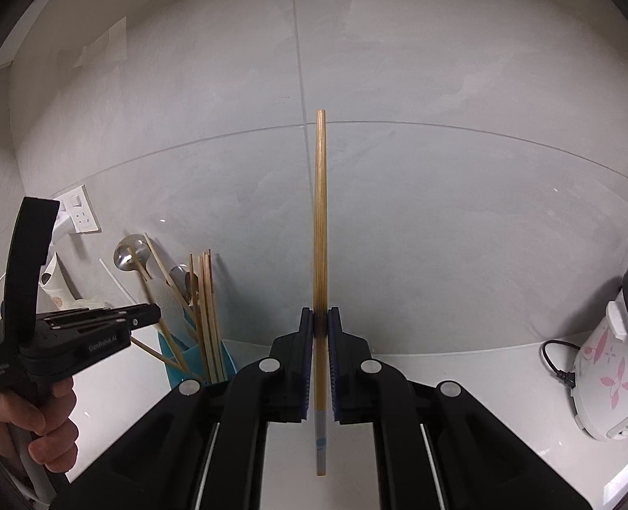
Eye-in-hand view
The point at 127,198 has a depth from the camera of 28.7 cm.
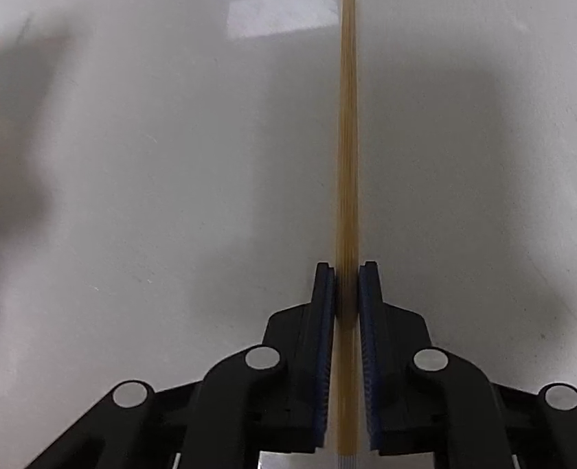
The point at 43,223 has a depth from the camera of 18.3 cm.
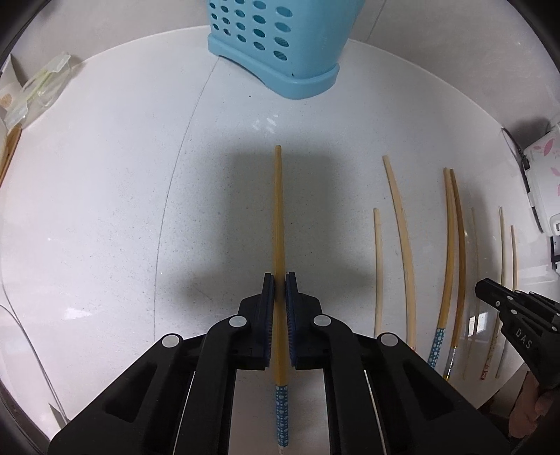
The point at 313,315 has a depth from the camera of 8.3 cm.
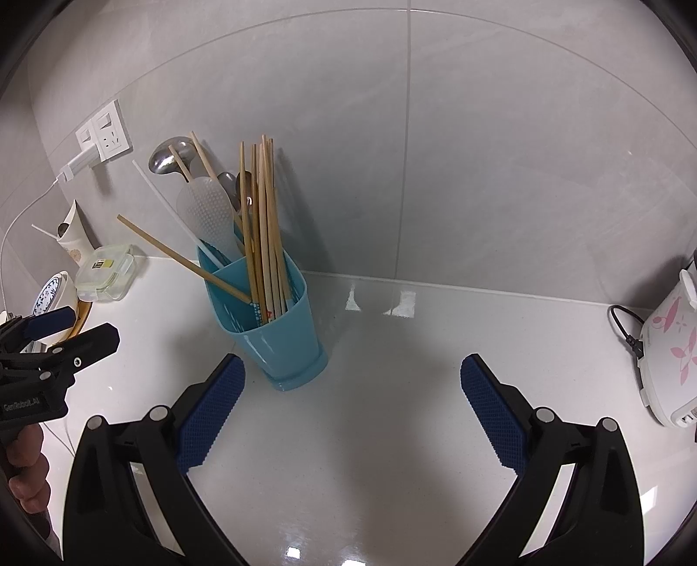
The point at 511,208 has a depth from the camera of 25.9 cm.
